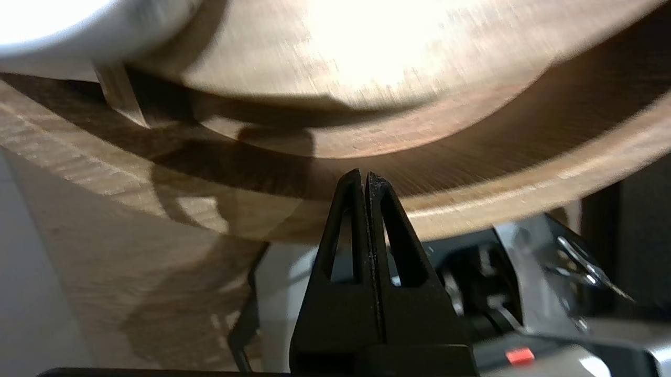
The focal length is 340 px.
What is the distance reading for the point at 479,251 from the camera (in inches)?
22.08

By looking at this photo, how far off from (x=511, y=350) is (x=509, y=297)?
0.286 metres

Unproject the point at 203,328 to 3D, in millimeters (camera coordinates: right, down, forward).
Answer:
(-329, 343, 850)

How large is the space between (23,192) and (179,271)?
1.245ft

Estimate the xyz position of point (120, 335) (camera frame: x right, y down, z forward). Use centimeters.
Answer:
(-53.3, 36.2, 84.3)

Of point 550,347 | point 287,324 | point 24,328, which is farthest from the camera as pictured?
point 24,328

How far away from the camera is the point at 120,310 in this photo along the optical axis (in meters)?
0.830

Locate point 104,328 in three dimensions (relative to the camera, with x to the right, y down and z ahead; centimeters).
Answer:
(-57.1, 34.1, 83.6)

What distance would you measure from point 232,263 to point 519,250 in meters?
0.616

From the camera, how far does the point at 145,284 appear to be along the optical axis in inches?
32.28

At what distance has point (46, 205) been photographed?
76.7 centimetres

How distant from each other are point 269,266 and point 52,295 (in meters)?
0.624

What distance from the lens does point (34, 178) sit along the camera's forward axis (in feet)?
2.461

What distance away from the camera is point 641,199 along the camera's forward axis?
571 millimetres

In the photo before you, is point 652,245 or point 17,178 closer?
point 652,245

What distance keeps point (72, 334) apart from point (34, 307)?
0.124 m

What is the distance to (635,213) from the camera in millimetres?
583

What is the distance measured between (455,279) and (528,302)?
0.364ft

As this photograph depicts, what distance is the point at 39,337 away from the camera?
716 mm

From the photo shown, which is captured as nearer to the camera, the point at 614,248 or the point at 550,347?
the point at 550,347

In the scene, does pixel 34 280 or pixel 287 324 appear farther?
pixel 34 280

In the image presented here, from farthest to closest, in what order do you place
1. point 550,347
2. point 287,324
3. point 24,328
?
point 24,328
point 287,324
point 550,347

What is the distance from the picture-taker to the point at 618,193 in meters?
0.615
